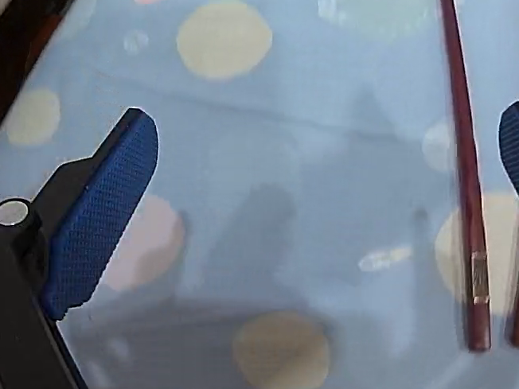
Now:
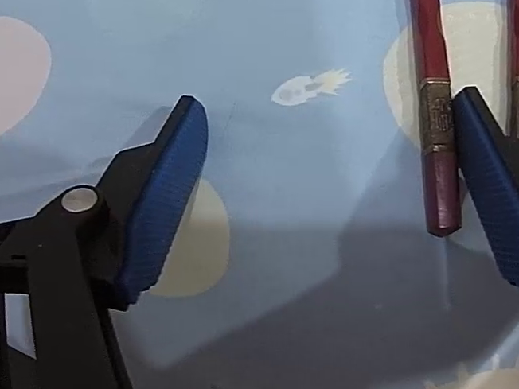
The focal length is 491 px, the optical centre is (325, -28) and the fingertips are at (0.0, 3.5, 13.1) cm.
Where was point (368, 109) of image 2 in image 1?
[425, 275]
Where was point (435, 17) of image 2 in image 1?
[477, 204]
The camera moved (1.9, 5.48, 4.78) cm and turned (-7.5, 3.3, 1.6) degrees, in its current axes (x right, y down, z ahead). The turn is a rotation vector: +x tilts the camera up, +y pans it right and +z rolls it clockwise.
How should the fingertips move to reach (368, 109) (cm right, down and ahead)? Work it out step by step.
Same point in image 1: (425, 275)
Lens distortion: too large to triangulate
Depth ≈ 12.3 cm
Right of the camera = (x - centre x) · depth / focal length = (368 - 325) · 12.3 / 491 = 1.1 cm
Down from the camera = (y - centre y) · depth / focal length = (109 - (-28)) · 12.3 / 491 = 3.4 cm
Offset = (right, down, depth) - fingertips = (1.1, 3.4, 12.3) - (0.0, 3.5, 13.1) = (1.1, -0.1, -0.8) cm
Is that point where the fingertips would close? yes
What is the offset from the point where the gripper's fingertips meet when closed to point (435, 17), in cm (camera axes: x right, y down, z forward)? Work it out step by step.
Same point in image 1: (477, 204)
Lens distortion: too large to triangulate
Depth ≈ 13.7 cm
Right of the camera = (x - centre x) · depth / focal length = (435 - 325) · 13.7 / 491 = 3.1 cm
Down from the camera = (y - centre y) · depth / focal length = (17 - (-28)) · 13.7 / 491 = 1.3 cm
Offset = (right, down, depth) - fingertips = (3.1, 1.3, 13.7) - (0.0, 3.5, 13.1) = (3.1, -2.2, 0.6) cm
Is that point where the fingertips would close? no
